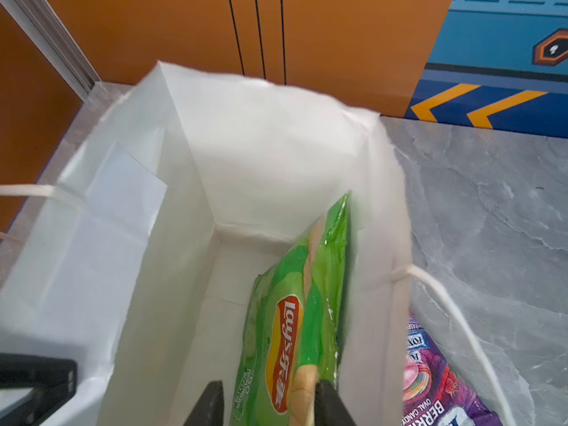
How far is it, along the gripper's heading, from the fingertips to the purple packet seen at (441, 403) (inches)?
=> 4.9
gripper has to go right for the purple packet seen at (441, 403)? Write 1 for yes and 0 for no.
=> 1
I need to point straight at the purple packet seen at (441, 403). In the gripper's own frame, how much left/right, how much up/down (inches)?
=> 7.0 right; 7.5 down
